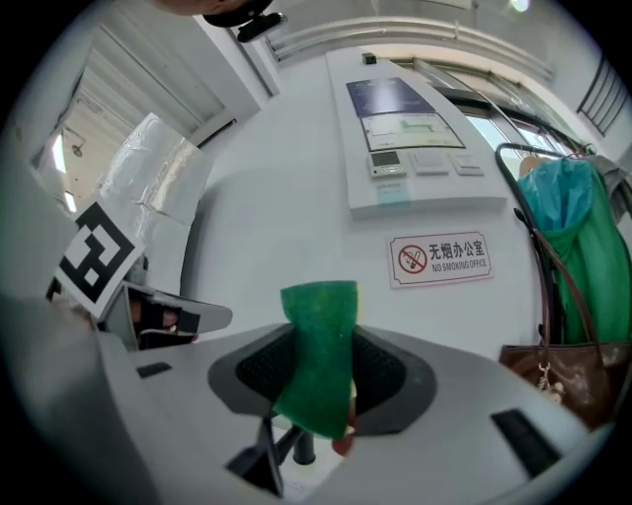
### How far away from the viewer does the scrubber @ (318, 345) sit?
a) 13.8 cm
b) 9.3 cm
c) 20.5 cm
b

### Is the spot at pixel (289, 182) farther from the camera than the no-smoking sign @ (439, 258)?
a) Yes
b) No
a

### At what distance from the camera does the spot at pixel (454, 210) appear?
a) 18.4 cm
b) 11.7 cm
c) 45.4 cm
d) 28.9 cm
d

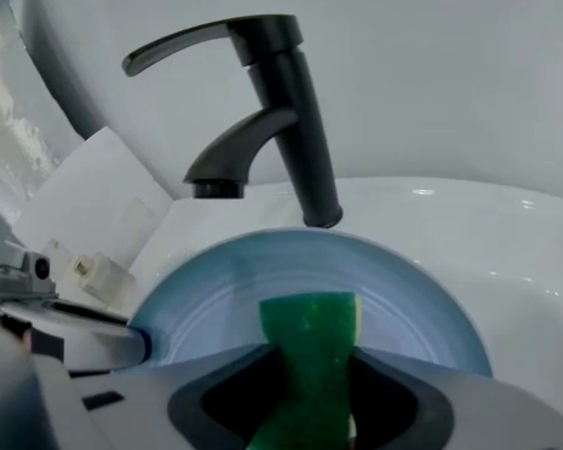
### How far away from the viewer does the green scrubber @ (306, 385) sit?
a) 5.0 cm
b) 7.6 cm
b

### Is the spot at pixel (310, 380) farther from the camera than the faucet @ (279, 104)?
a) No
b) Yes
a

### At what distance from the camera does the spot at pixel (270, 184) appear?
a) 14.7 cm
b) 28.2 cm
b

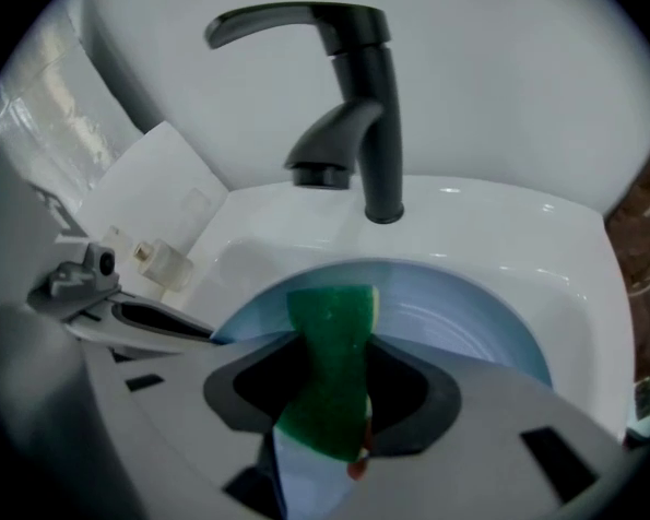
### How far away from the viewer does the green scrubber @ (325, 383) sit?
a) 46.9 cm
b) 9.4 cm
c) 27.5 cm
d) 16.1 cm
b

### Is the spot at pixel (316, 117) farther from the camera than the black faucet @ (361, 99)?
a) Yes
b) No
a

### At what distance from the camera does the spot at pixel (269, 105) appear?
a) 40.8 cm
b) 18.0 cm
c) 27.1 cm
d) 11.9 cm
b

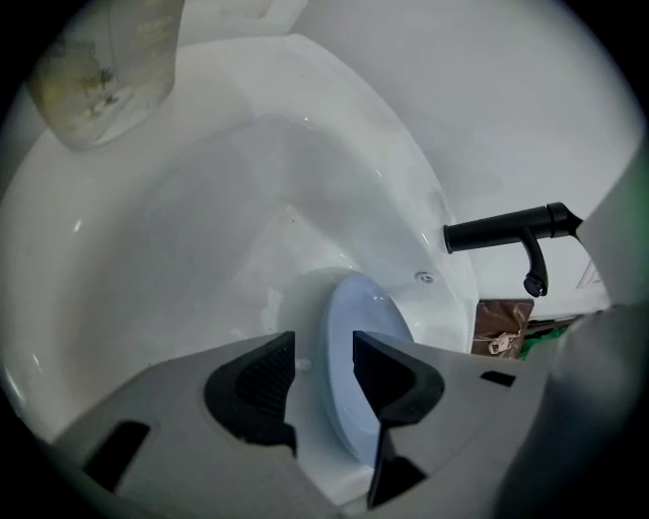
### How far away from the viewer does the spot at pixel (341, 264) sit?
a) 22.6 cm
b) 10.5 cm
a

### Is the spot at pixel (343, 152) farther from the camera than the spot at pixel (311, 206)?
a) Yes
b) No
b

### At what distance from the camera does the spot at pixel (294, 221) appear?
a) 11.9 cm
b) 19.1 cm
b

